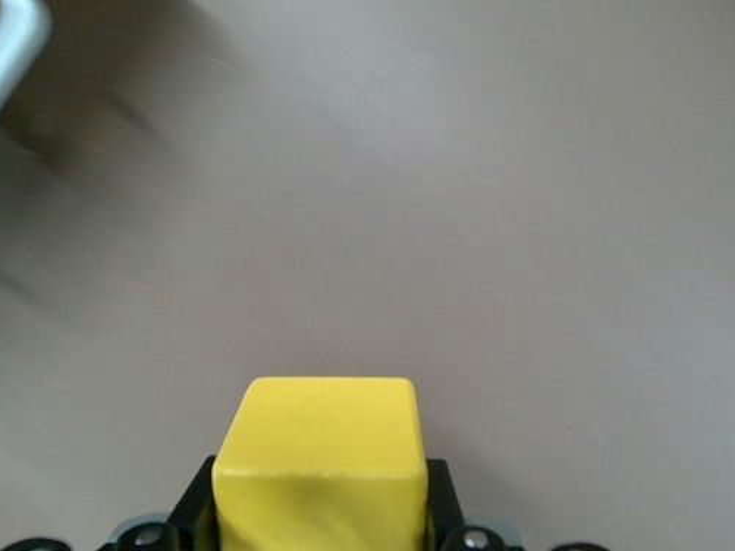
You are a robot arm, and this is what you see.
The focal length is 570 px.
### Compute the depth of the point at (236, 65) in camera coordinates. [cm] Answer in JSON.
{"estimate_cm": 43}

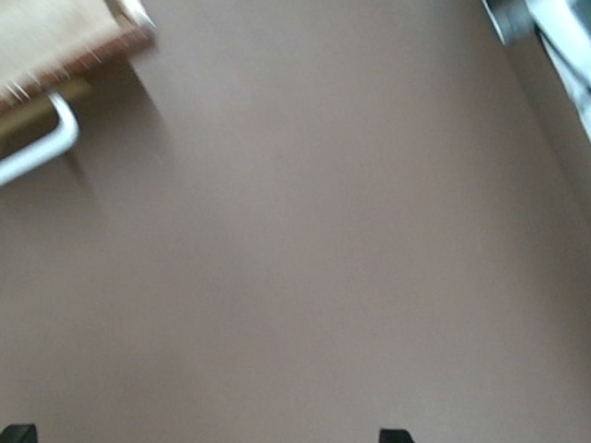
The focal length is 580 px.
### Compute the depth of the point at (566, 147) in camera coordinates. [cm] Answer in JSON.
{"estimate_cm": 64}

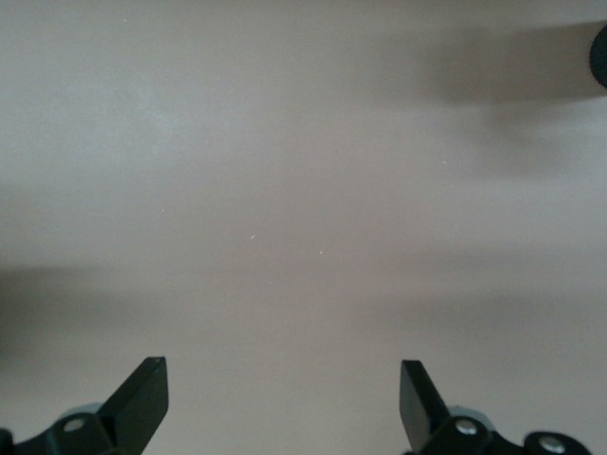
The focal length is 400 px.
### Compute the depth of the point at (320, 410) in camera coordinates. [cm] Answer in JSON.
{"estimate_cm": 60}

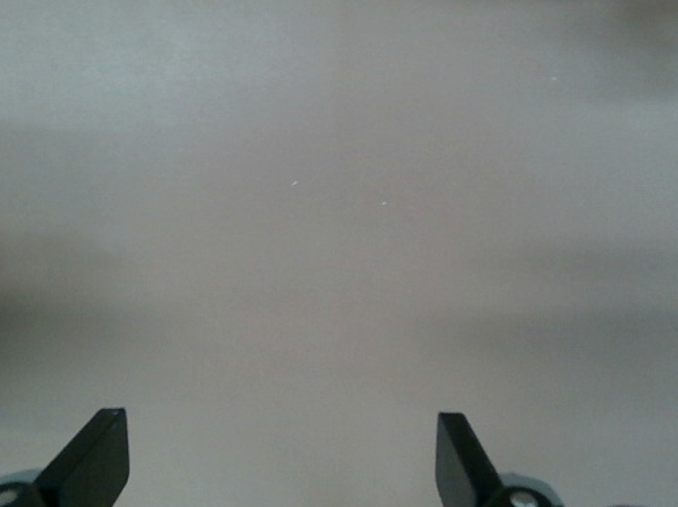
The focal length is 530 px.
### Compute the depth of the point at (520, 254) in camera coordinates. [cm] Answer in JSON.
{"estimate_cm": 58}

